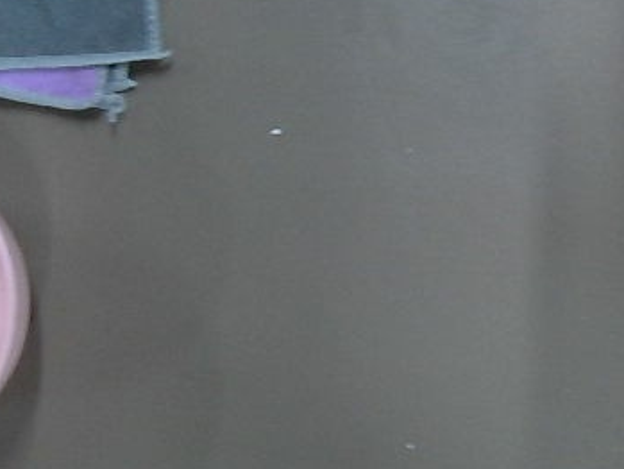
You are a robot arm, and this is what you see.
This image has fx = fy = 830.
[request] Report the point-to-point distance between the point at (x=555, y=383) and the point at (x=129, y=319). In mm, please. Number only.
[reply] 196
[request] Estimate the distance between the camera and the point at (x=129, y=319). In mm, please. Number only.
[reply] 385
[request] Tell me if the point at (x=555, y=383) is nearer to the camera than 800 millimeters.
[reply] yes
